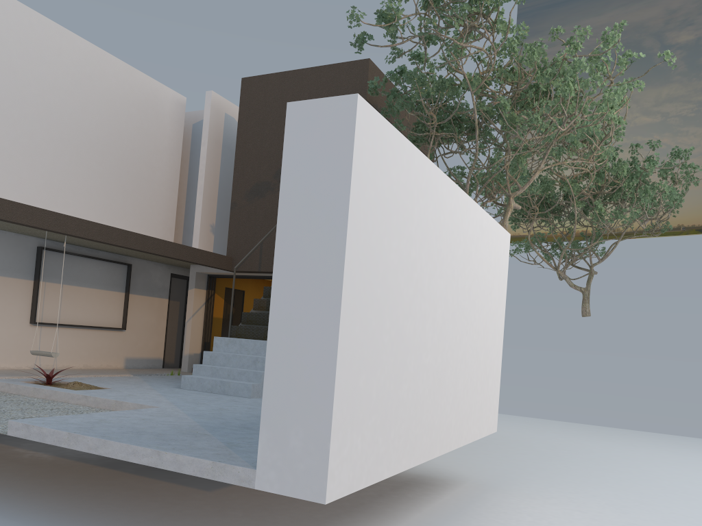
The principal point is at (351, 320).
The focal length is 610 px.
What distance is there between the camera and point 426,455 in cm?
493

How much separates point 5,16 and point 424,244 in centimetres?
861

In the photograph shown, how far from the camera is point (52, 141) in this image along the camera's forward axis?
10.2 m

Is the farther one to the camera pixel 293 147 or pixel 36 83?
pixel 36 83

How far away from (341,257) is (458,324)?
7.65 ft

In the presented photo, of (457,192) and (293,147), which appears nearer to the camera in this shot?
(293,147)

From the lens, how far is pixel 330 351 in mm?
3462

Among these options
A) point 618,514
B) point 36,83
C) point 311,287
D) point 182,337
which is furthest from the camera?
point 182,337

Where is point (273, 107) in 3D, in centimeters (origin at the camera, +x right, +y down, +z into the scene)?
(-144, -399, 1133)

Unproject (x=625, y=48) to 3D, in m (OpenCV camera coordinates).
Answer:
(8.89, -8.79, 19.60)

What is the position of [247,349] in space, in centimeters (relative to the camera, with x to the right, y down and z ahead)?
(-145, 41, 843)

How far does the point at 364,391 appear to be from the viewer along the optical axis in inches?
149

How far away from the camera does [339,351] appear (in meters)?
3.46

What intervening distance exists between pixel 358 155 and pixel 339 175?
171 mm

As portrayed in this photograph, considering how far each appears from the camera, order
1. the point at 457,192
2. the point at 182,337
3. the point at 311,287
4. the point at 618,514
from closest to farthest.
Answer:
the point at 311,287 → the point at 457,192 → the point at 618,514 → the point at 182,337

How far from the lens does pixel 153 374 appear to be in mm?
11066

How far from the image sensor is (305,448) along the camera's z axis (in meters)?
3.49

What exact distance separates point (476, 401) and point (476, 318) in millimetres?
861

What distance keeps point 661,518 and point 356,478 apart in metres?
4.18

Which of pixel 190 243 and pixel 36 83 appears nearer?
pixel 36 83

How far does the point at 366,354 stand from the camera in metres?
3.79

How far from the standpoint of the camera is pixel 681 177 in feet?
45.7

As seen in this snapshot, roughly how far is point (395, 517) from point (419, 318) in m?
2.04
